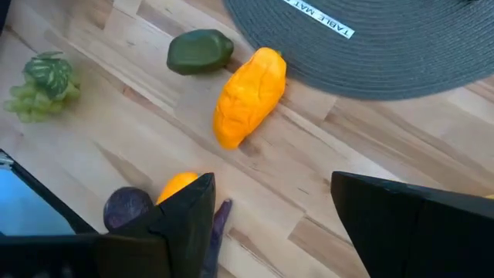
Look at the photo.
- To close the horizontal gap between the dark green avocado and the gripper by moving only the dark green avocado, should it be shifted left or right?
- right
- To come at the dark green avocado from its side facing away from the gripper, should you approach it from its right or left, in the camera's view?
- left
